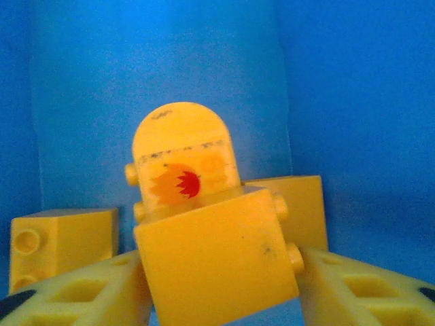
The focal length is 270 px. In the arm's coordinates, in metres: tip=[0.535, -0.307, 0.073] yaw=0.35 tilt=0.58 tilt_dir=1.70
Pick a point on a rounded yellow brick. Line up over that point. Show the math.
Rounded yellow brick: at (184, 163)
Where the gripper would land: (224, 263)
Gap right in the picture ≈ -0.015 m
Gap up in the picture ≈ 0.035 m
Picture right, in the arm's axes = (cos(yaw), sin(yaw)) = (cos(0.35), sin(0.35)) = (0.939, 0.343)
Picture up, in the arm's axes = (-sin(yaw), cos(yaw)) = (-0.343, 0.939)
Move = gap right × picture right + gap up × picture up = -0.015 × (0.939, 0.343) + 0.035 × (-0.343, 0.939) = (-0.026, 0.028) m
New position = tip + move = (0.535, -0.307) + (-0.026, 0.028) = (0.509, -0.279) m
Length of the move = √((-0.026)² + 0.028²) = 0.038 m
Lined up to begin with (within 0.02 m)? 0.038 ≥ 0.02, so no
